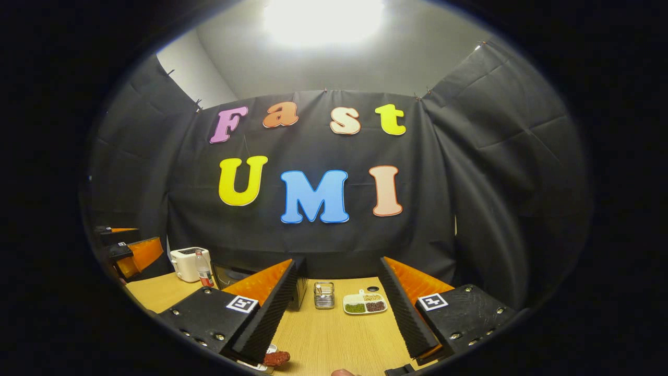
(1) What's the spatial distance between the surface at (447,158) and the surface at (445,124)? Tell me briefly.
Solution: The 3D distance between the surface at (447,158) and the surface at (445,124) comes to 26.6cm.
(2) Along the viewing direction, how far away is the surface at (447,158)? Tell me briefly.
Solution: The camera is separated from the surface at (447,158) by 83.2cm.
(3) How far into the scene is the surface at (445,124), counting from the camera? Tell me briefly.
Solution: The distance between the lens and the surface at (445,124) is 83.1cm.
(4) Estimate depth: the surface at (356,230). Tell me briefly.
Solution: The surface at (356,230) appears at a camera distance of 81.7cm.
